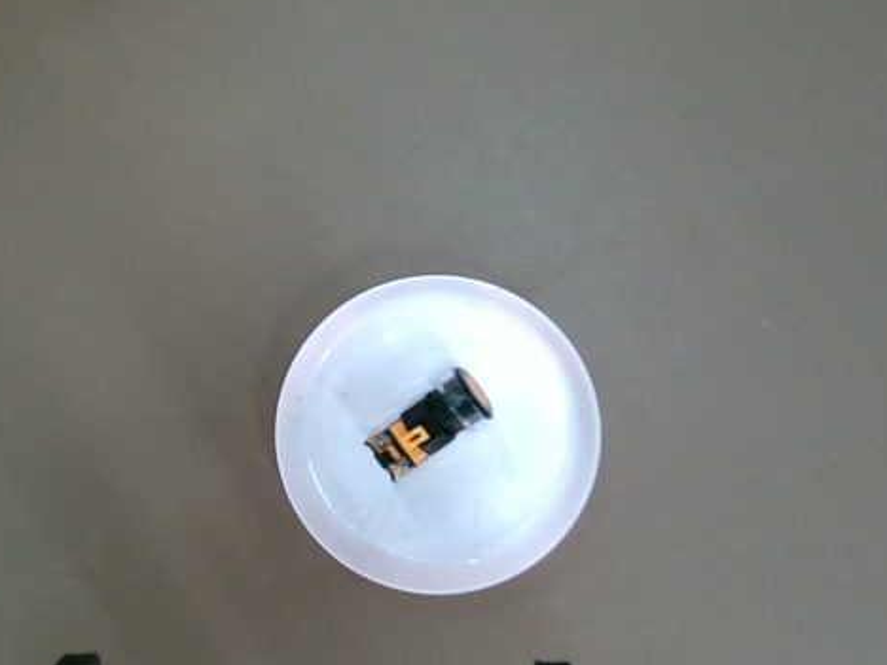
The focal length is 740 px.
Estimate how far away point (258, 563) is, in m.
0.46
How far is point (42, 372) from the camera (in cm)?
46.0
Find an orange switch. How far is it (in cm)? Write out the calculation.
Location: (429, 429)
Opposite edges: (379, 465), (478, 388)
Apparent size = sqrt((478 - 379)**2 + (465 - 388)**2) = 125 px
Physical size ~ 6.8 cm
Distance = focal length * physical size / apparent size = 740 * 6.8 / 125 = 40.3 cm
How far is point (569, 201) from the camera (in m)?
0.41
